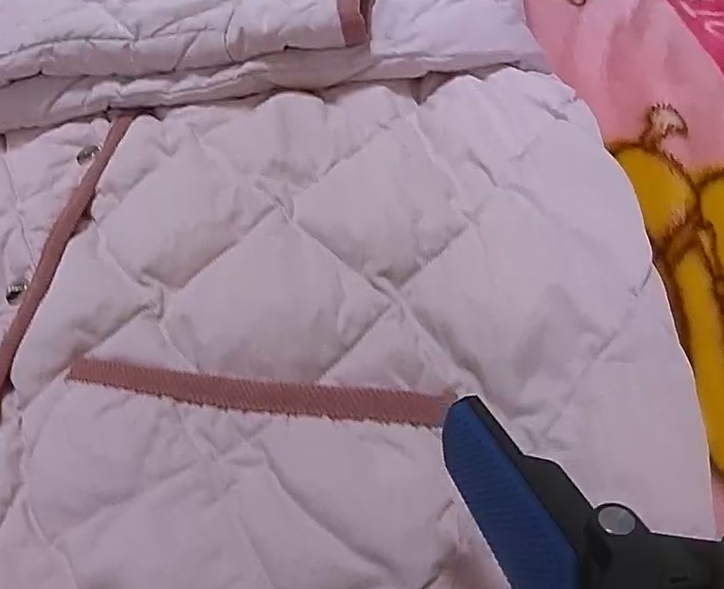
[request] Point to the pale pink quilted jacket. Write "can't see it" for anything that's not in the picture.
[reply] (269, 286)
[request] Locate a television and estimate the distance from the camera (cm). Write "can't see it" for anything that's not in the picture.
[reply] can't see it
